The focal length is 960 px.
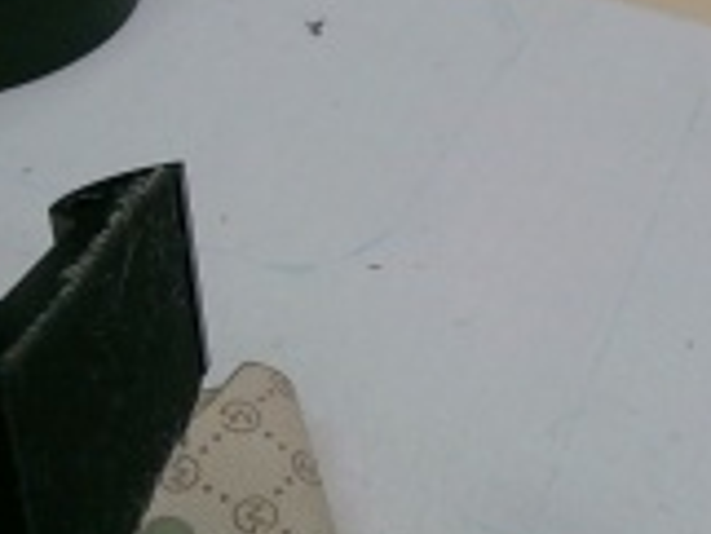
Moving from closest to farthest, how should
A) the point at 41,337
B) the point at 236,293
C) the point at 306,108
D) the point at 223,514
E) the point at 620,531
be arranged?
the point at 41,337 → the point at 223,514 → the point at 620,531 → the point at 236,293 → the point at 306,108

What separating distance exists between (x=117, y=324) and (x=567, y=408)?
176 millimetres

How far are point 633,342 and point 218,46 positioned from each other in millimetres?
197

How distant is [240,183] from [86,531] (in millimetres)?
233

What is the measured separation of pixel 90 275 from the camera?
0.283 feet

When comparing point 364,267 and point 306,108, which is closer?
point 364,267

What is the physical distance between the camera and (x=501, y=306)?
0.27 metres

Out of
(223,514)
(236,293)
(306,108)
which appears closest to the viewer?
(223,514)

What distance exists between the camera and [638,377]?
0.25 m

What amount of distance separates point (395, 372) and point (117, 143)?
0.13 m

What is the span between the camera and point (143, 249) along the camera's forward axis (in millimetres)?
97

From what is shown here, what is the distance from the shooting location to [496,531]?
221mm

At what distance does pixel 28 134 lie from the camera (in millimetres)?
328

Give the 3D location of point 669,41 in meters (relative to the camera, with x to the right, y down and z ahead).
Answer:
(0.127, -0.091, 0.378)

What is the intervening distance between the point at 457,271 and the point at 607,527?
0.299 ft

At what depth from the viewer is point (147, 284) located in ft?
0.32

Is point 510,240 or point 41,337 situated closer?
point 41,337

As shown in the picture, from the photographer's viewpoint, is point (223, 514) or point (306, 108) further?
point (306, 108)

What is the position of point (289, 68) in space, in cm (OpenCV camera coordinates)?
(-2.3, -7.3, 35.9)

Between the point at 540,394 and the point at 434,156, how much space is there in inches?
4.09

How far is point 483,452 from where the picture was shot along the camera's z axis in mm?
237

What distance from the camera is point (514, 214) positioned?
302 mm

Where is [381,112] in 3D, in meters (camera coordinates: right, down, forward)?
(0.010, -0.054, 0.340)
